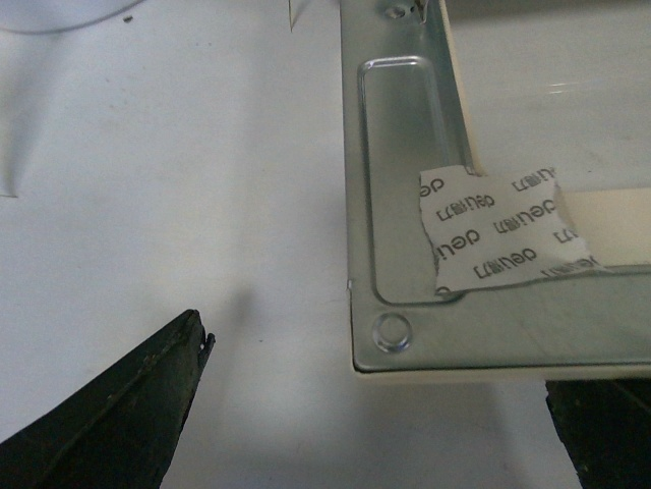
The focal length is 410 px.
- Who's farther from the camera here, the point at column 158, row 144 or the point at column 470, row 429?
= point at column 158, row 144
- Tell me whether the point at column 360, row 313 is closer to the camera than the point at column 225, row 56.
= Yes.
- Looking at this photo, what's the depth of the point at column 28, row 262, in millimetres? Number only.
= 144
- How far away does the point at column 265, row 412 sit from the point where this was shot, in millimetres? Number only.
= 113
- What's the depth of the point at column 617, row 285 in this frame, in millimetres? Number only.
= 72
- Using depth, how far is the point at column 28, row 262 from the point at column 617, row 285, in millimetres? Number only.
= 174
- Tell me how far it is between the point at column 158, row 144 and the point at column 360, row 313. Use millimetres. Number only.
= 128
